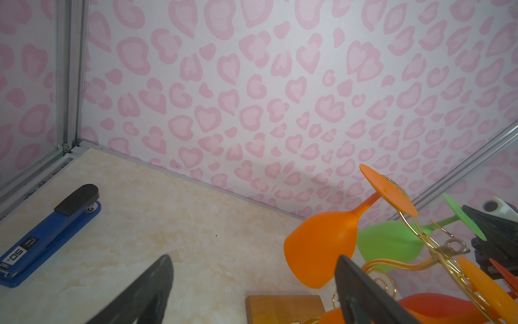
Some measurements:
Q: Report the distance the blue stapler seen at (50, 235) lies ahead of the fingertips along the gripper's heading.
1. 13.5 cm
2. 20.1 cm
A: 1
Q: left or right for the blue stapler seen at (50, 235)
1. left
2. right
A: 1
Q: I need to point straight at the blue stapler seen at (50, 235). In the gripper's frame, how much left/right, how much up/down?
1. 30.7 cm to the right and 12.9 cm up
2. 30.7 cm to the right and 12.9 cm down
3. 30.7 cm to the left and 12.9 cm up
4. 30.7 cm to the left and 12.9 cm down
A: 4
